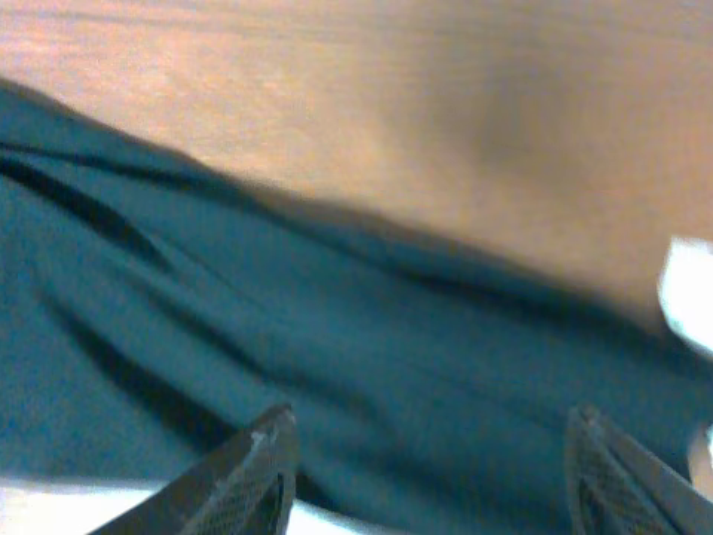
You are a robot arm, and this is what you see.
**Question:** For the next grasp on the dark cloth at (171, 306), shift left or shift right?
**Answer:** Left

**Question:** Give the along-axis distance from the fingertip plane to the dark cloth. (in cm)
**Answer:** 12.5 cm

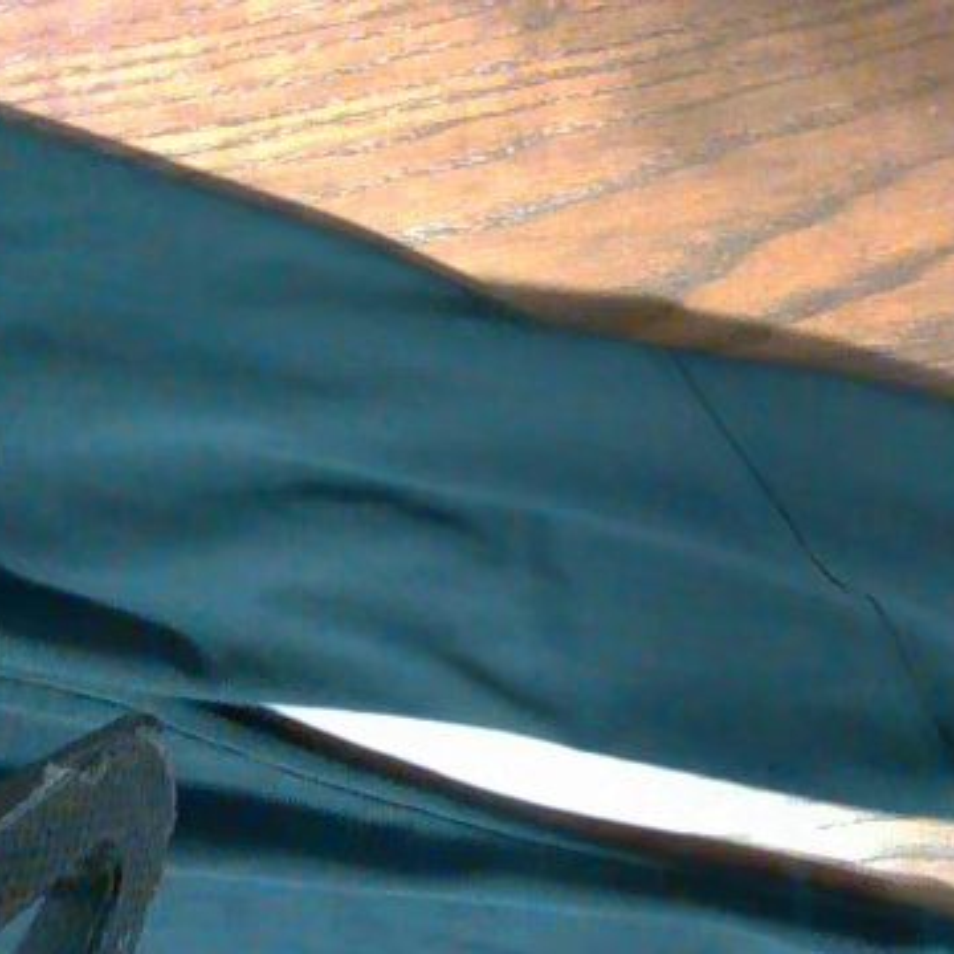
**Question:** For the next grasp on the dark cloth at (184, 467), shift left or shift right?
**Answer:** Left

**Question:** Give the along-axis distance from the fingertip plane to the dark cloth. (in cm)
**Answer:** 16.3 cm

